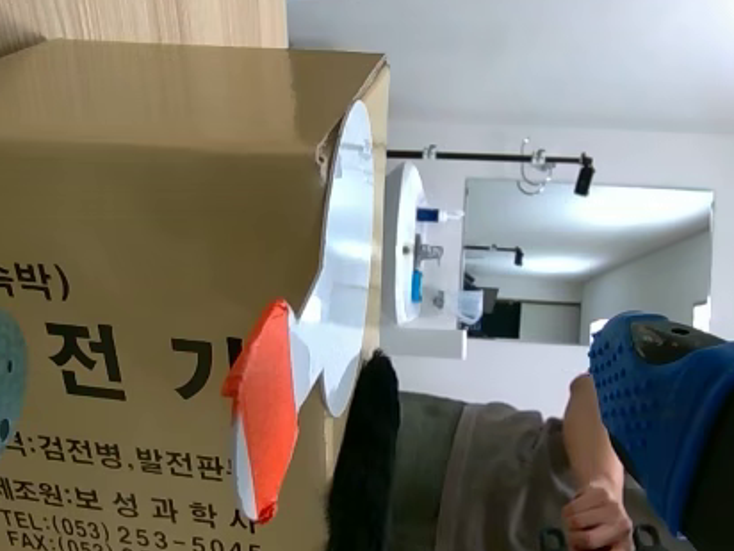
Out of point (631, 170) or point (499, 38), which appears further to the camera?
point (631, 170)

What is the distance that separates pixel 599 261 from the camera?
9.109ft

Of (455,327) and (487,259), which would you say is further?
(487,259)

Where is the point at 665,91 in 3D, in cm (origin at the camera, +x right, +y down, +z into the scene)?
(89.1, -54.7, 209.5)

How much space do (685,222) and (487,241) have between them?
2.394 ft

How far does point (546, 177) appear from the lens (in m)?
2.324

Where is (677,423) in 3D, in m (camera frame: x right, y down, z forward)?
(0.040, 0.019, 0.089)

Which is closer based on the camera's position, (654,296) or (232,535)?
(232,535)

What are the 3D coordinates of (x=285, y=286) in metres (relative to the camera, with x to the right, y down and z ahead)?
(-0.016, 0.002, 0.135)

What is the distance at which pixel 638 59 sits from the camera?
1.917 m

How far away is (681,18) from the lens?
1.703 metres

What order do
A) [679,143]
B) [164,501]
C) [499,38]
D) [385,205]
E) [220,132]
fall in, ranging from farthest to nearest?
[679,143], [385,205], [499,38], [164,501], [220,132]

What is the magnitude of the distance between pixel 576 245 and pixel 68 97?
8.948 ft

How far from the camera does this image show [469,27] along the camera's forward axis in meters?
1.834

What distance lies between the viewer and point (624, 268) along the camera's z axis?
269.6 centimetres

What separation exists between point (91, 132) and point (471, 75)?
2.091m

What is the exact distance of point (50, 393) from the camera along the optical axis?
15.9 centimetres

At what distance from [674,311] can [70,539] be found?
8.430 feet

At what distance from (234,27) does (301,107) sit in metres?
0.273

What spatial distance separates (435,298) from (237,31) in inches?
83.23

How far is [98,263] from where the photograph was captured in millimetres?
140

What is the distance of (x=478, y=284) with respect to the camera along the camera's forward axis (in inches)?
107.07

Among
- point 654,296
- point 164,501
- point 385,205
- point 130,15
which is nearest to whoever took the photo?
point 164,501
